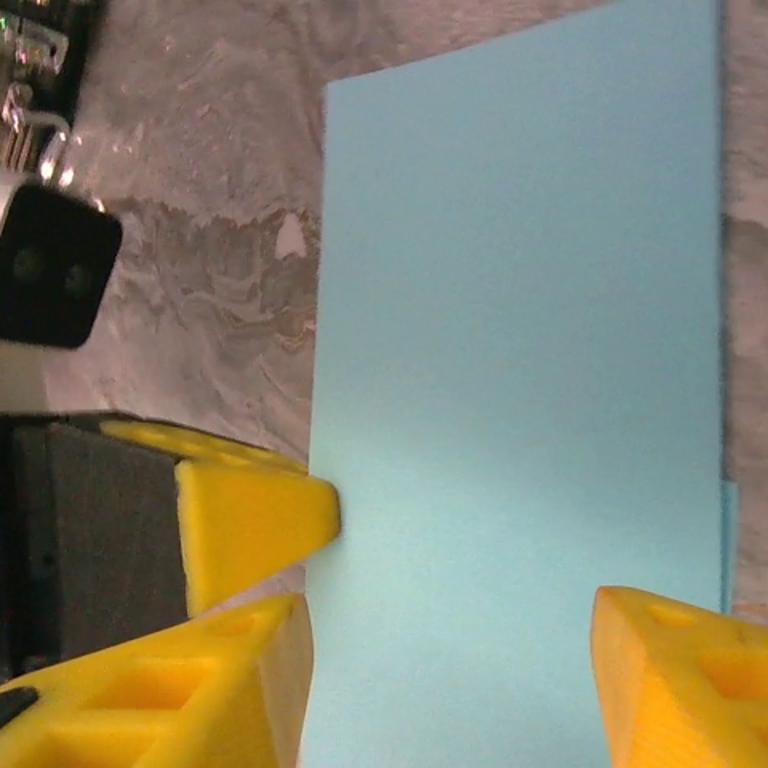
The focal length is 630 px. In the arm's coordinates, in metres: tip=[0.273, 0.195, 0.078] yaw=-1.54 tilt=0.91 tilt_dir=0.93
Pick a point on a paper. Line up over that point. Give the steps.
Paper: at (524, 320)
Spot straight below the gripper: (654, 554)
Offset right in the image ≈ -0.032 m
Offset up in the image ≈ 0.057 m
Image right, in the arm's axes = (cos(yaw), sin(yaw)) = (cos(-1.54), sin(-1.54)) = (0.031, -1.000)
Image up, in the arm's axes = (-sin(yaw), cos(yaw)) = (1.000, 0.031)
Move = offset right × image right + offset up × image up = -0.032 × (0.031, -1.000) + 0.057 × (1.000, 0.031) = (0.056, 0.034) m
Goal = tip + move = (0.273, 0.195) + (0.056, 0.034) = (0.329, 0.229) m
Length of the move = √(0.056² + 0.034²) = 0.066 m
Lined up before moving (within 0.02 m)? 0.066 ≥ 0.02, so no
